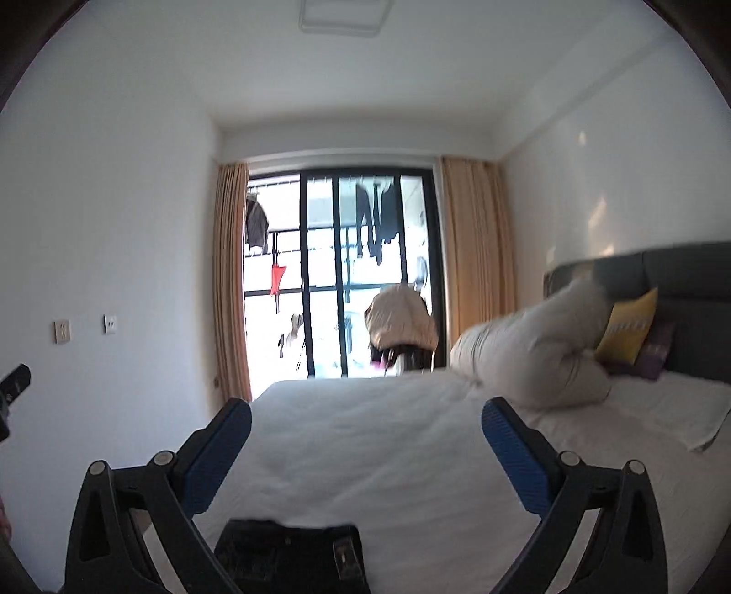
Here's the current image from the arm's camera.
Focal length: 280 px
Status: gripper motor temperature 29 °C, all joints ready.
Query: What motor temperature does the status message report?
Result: The status message reports a gripper motor temperature of 29 °C.
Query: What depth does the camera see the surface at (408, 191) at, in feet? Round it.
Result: 10 feet.
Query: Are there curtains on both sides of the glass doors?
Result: Yes, a curtain hangs on each side of the glass doors.
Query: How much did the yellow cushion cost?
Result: I can't tell the yellow cushion's price from a photo.
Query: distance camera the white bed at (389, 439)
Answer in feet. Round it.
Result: 3 feet.
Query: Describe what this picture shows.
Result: A bedroom with a large white bed, a rolled-up duvet and cushions by a dark headboard, and glass doors beyond which clothes are hanging, seen past two gripper jaws.
